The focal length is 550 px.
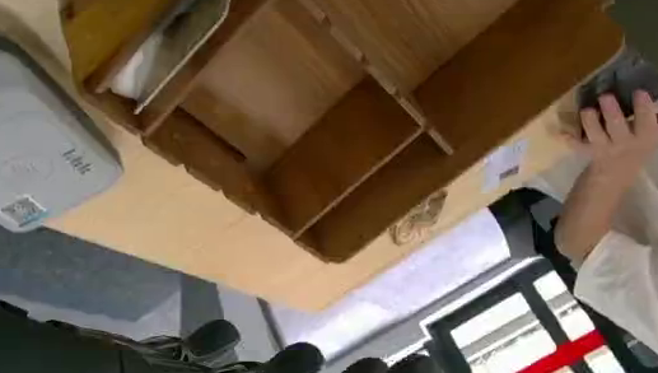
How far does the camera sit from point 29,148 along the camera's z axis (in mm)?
304

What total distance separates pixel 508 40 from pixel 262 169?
0.513 ft

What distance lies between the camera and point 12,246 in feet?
4.833

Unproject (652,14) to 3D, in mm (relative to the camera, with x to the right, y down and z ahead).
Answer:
(222, -117, 401)

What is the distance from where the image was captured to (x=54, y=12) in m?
0.285

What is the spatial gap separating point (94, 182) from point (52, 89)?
0.069 meters

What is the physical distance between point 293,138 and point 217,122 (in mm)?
47

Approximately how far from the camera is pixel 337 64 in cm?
31.0

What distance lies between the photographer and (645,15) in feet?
1.324

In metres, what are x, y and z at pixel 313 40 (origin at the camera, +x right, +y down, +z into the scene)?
(-0.009, -0.077, 0.298)

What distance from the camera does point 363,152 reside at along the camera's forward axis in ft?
1.001

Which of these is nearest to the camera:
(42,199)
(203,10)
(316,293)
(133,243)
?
(203,10)

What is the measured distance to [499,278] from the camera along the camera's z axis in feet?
11.545

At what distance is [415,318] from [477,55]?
346.3 cm

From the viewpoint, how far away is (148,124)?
26.0cm

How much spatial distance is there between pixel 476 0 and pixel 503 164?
37.9 centimetres

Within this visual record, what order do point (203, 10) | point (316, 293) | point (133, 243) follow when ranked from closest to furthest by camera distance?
point (203, 10) → point (133, 243) → point (316, 293)

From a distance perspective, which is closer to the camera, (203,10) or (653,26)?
(203,10)

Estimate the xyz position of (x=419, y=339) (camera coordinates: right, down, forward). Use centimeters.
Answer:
(58.6, 100.2, 357.1)

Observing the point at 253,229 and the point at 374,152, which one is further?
the point at 253,229

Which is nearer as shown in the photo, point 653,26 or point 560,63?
point 560,63

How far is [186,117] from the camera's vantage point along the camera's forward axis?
310 mm

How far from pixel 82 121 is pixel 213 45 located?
12.2 cm
